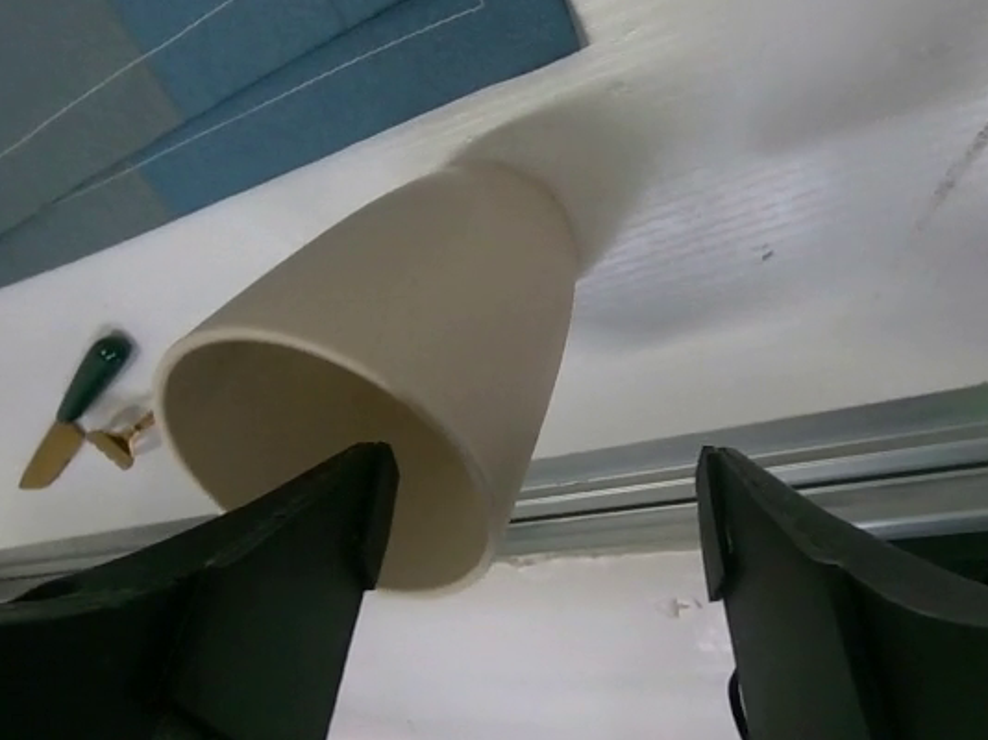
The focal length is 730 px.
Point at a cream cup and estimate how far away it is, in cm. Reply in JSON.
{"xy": [391, 374], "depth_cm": 12.3}
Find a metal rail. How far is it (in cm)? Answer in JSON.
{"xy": [852, 467], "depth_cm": 24.7}
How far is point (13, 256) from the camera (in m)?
0.29
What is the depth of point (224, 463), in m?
0.17
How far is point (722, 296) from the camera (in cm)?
21.9
